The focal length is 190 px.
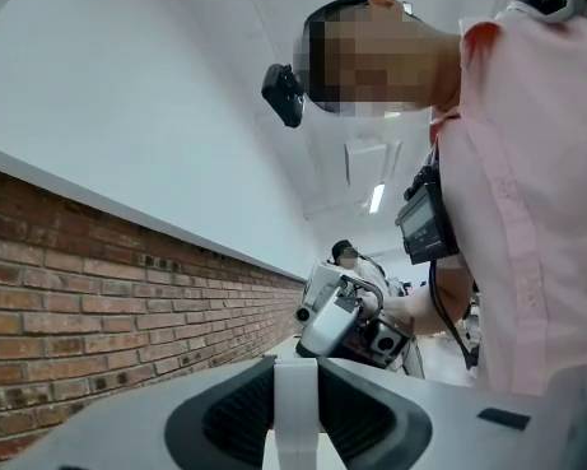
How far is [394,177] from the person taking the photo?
129.09 inches

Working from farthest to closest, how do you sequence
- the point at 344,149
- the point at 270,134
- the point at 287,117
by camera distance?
1. the point at 344,149
2. the point at 270,134
3. the point at 287,117

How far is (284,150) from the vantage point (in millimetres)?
2569

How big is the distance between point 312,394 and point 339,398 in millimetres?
18

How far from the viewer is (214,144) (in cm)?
106.1

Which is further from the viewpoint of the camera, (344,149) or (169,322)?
(344,149)

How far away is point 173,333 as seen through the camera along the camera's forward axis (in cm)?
63.7

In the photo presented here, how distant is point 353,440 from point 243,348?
1.225m

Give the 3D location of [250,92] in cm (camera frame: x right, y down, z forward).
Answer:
(-42.6, -145.6, 173.6)

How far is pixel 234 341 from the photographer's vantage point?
999 mm

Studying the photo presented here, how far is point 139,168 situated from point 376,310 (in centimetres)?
75.7

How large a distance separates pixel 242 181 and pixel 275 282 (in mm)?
1055

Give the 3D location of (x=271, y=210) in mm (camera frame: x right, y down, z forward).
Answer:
(-210, -239, 1872)

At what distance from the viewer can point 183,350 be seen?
0.645 m

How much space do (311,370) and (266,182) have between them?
6.417 ft

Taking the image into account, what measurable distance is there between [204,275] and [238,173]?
746 mm

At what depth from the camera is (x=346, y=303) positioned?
0.158 meters

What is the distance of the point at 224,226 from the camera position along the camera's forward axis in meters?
0.996

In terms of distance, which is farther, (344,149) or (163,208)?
(344,149)

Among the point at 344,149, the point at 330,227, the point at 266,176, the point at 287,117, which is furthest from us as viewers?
the point at 330,227

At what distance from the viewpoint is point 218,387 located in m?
0.061

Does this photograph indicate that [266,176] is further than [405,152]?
No

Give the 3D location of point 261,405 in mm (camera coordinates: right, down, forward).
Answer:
(-17, 90, 77)
